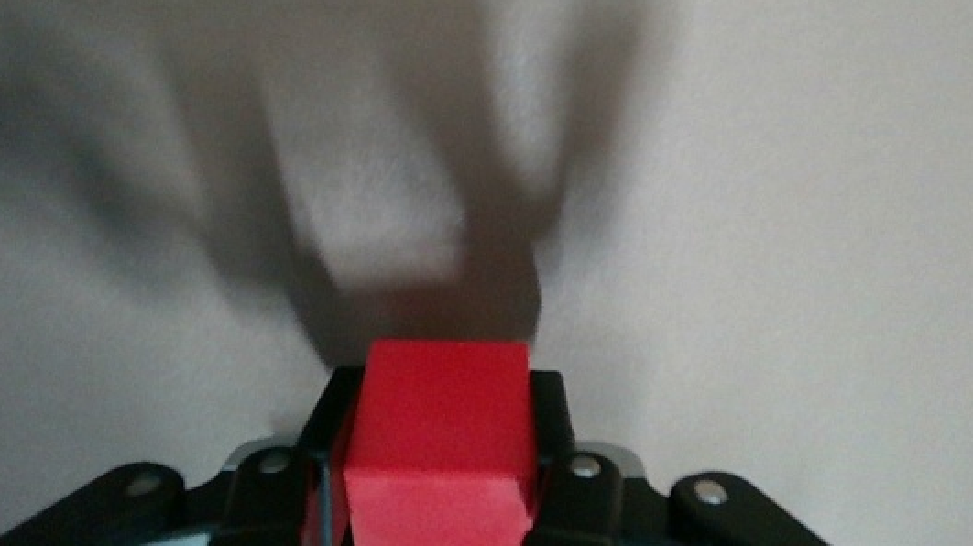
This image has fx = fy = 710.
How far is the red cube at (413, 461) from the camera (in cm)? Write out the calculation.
True size ≈ 3.5 cm
Opposite edges: (343, 461), (535, 461)
Size in the image = 535 − 343 = 192 px
Distance from the camera = focal length × true size / size in the image = 710 × 3.5 / 192 = 12.9 cm
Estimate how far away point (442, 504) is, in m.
0.130
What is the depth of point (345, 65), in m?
0.125
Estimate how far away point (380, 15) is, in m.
0.120
